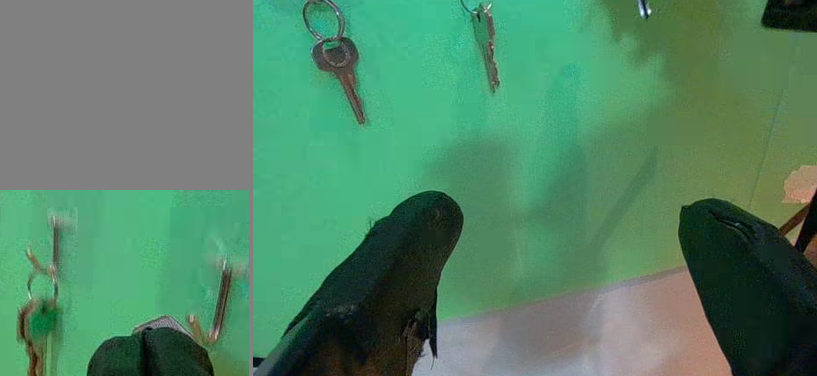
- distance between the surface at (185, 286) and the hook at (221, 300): 1.4 cm
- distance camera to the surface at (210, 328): 12.3 cm
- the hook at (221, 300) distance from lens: 11.9 cm
